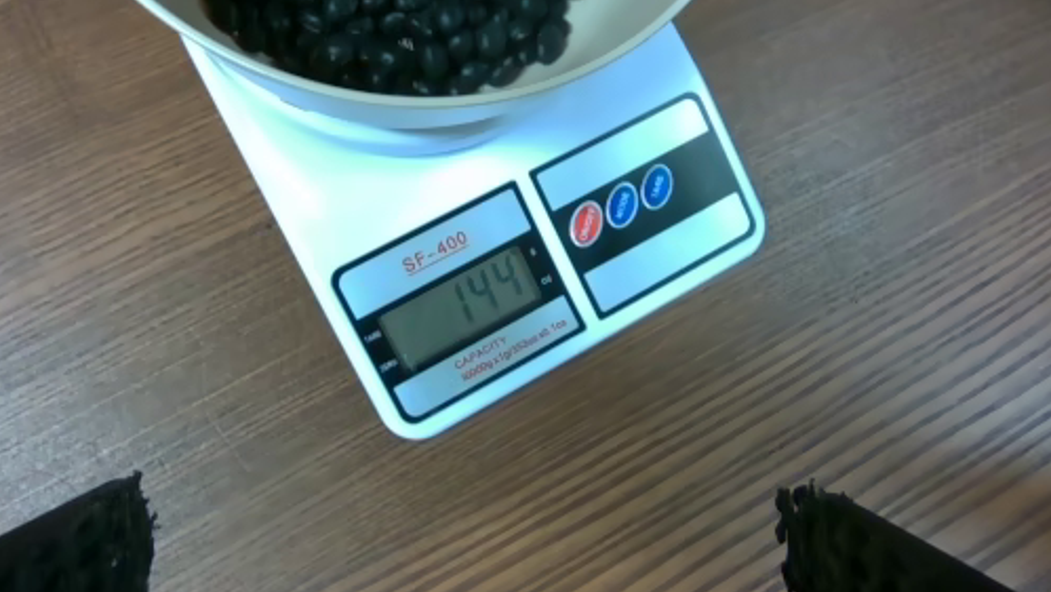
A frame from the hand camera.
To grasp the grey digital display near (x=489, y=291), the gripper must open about 1.9 cm.
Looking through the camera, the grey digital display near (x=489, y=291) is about 22.5 cm away.
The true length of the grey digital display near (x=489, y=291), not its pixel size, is 5.0 cm.
